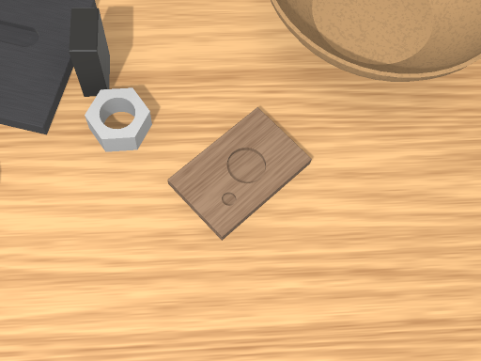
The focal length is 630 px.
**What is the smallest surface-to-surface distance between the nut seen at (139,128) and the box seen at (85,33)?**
Around 6 millimetres

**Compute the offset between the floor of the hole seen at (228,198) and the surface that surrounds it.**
Around 3 millimetres

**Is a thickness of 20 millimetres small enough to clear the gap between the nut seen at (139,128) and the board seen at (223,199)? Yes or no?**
Yes

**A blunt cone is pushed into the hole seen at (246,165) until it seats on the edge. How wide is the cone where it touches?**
Around 27 millimetres

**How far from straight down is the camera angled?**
Around 23 degrees

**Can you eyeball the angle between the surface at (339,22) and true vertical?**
Around 90 degrees

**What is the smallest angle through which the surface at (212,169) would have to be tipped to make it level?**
Around 0 degrees

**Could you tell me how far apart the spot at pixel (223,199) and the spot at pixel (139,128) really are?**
Around 75 millimetres

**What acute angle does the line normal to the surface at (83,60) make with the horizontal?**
Around 0 degrees

